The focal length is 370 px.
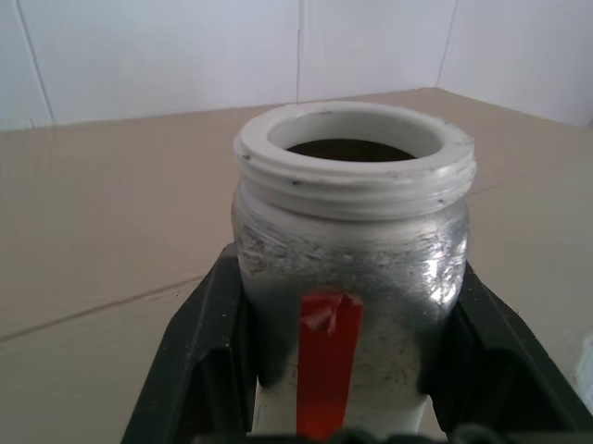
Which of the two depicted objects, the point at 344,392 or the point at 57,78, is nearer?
the point at 344,392

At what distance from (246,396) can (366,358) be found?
0.022m

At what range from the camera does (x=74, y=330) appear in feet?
0.655

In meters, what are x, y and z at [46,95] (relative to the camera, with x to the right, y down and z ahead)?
(-0.316, -0.160, 0.455)

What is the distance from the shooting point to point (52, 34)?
43.1cm

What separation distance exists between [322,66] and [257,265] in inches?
26.02

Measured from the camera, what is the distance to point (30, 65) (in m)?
0.433

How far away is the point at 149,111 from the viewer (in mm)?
531

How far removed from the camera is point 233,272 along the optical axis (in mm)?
72

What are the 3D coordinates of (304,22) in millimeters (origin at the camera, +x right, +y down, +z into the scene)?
(12, -330, 597)

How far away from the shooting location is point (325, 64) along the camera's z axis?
655 mm

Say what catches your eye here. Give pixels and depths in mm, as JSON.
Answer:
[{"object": "jar", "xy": [353, 267], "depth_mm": 55}]

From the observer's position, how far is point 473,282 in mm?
71

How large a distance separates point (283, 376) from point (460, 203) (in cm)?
4.5

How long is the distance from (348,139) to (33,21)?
0.515m

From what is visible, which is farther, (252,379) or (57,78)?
(57,78)

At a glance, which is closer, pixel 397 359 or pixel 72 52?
pixel 397 359

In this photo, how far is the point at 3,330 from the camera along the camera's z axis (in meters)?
0.196
